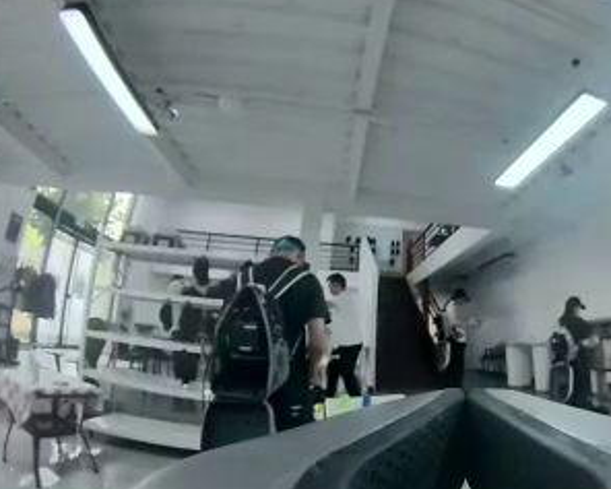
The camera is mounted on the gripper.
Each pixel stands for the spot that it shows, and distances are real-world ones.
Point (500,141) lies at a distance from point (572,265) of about 2.38 m.
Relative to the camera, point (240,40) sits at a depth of 1.93 m.
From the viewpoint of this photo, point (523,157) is 1.79 m away.
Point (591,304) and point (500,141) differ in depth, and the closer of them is point (500,141).
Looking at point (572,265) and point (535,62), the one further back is point (572,265).
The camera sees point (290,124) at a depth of 2.70 m.
